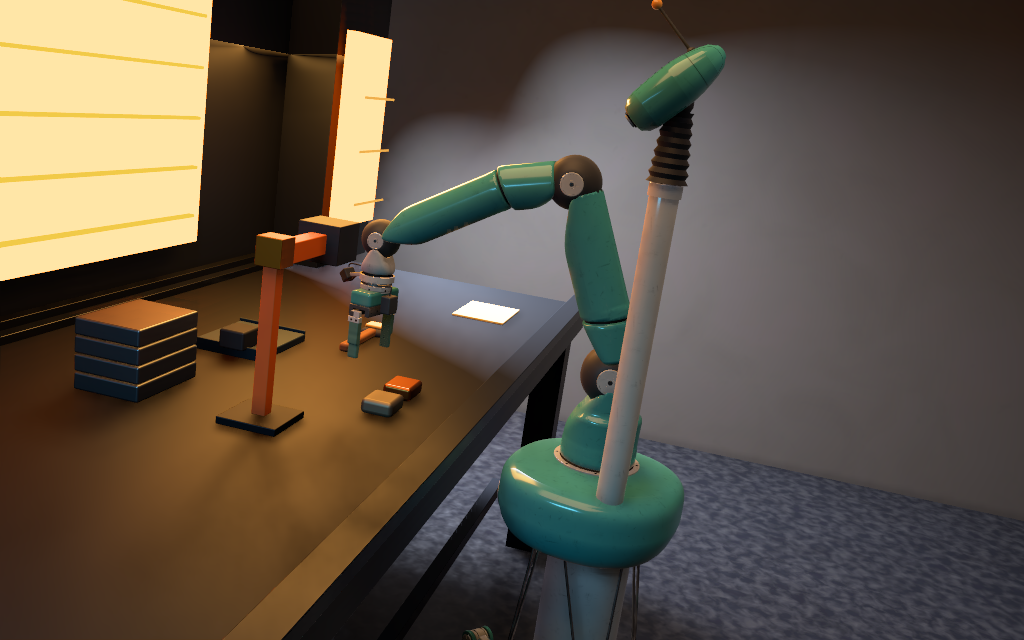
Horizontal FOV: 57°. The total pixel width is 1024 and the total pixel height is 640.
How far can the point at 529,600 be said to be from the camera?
2935 millimetres

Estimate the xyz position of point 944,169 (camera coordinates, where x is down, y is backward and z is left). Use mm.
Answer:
(-646, -4011, -1857)

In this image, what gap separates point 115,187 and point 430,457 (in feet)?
3.754

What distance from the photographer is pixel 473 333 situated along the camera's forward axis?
2.625 metres

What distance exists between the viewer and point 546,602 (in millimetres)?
1900

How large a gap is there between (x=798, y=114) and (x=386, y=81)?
186.8cm

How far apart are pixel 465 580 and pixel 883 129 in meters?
2.629

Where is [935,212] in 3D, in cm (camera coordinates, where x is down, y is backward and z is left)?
(-46.6, -405.3, -183.7)

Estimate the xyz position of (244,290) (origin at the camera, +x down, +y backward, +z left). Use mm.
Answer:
(-86, -2728, 781)

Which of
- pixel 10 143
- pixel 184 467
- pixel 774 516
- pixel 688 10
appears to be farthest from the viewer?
pixel 688 10

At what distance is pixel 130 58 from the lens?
2.143 metres

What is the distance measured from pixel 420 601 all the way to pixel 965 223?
2.953 meters

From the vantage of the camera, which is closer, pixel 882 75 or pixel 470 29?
pixel 882 75

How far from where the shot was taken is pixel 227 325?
7.481ft

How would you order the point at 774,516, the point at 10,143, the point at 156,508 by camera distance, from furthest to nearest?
the point at 774,516 > the point at 10,143 > the point at 156,508

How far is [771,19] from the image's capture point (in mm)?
4057

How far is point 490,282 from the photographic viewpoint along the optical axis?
458.7 centimetres

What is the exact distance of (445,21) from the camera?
4391 millimetres

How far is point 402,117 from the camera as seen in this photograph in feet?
14.861

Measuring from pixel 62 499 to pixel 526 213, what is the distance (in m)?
3.295

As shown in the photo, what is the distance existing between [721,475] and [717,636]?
55.25 inches

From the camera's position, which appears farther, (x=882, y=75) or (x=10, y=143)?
(x=882, y=75)

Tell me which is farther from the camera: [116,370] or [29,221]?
[29,221]
